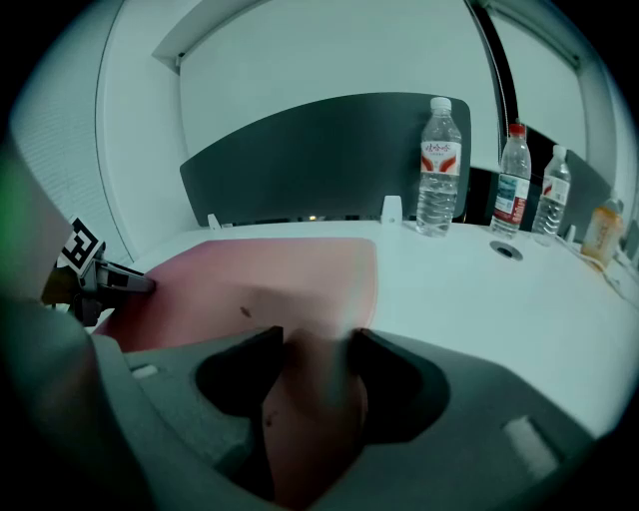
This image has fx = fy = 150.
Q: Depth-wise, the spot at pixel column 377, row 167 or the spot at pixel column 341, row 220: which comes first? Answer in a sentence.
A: The spot at pixel column 377, row 167 is nearer.
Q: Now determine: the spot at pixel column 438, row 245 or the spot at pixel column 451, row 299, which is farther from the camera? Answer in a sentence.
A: The spot at pixel column 438, row 245 sits farther back.
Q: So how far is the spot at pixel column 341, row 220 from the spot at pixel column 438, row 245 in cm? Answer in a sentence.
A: They're about 20.3 cm apart.
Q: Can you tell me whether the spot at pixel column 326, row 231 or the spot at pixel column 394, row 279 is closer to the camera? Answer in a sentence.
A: The spot at pixel column 394, row 279 is closest.
